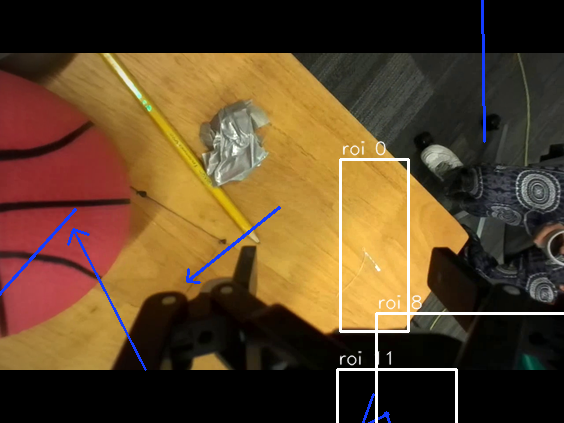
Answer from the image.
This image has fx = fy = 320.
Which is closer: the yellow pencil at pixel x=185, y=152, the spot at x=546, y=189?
the yellow pencil at pixel x=185, y=152
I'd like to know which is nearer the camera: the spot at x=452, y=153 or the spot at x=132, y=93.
the spot at x=132, y=93
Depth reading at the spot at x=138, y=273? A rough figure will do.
23cm
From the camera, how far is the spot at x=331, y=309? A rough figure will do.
31cm
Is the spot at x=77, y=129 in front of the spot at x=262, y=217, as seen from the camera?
yes
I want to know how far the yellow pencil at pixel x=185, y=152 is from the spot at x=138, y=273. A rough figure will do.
9cm
